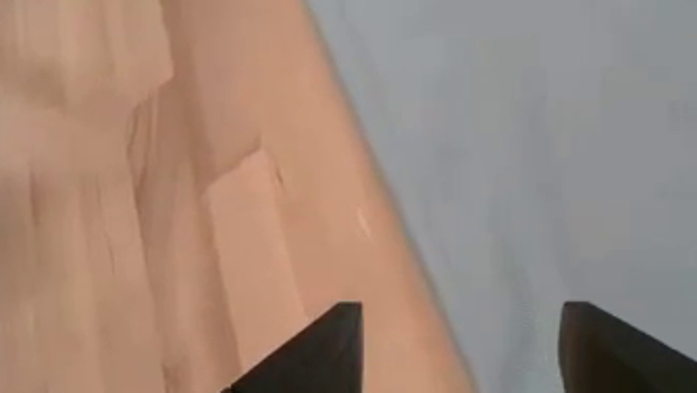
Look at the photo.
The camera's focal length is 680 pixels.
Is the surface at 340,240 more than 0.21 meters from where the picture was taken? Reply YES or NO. YES
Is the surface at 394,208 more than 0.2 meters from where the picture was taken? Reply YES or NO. YES
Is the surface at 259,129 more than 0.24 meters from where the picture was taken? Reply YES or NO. YES
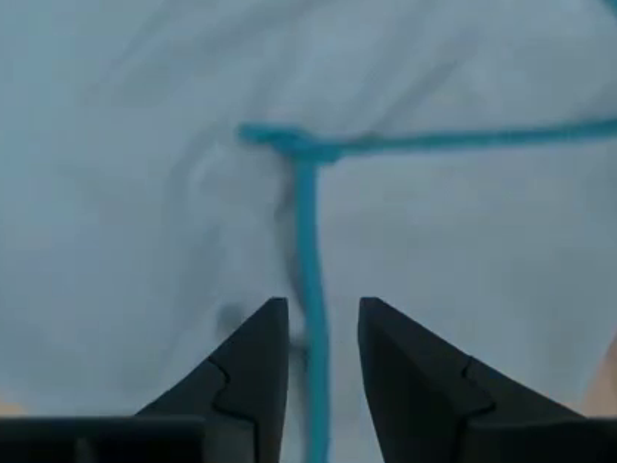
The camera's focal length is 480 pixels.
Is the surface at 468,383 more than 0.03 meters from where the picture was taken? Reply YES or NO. YES
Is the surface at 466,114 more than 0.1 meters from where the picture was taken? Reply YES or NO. YES
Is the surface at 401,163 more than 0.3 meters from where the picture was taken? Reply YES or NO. NO
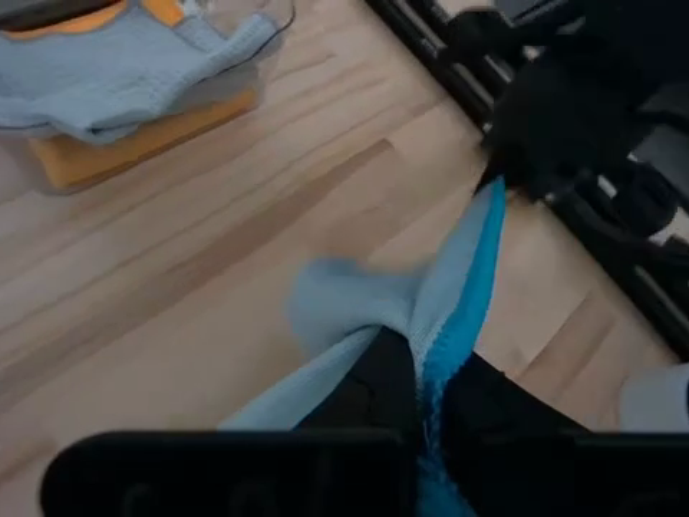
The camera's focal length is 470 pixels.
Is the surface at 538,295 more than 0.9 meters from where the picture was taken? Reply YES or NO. NO
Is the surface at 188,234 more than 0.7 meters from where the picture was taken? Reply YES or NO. NO
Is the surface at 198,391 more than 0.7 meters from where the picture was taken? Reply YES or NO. NO
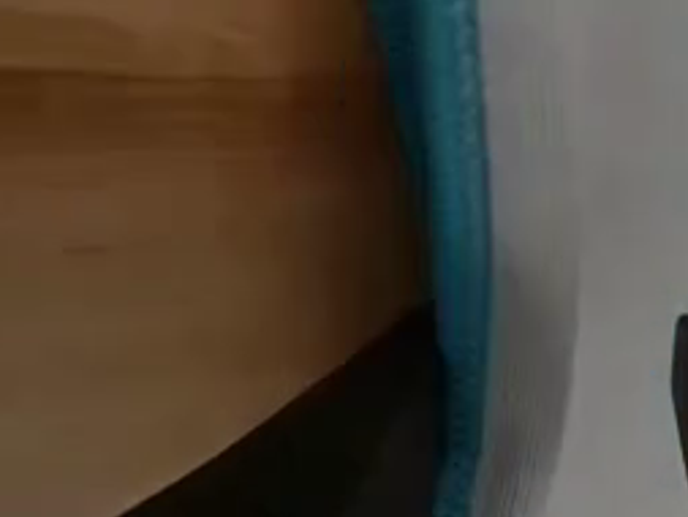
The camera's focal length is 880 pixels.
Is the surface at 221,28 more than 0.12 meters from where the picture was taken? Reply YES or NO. NO
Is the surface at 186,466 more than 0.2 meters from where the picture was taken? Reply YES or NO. NO
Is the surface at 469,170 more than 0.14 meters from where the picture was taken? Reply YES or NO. NO
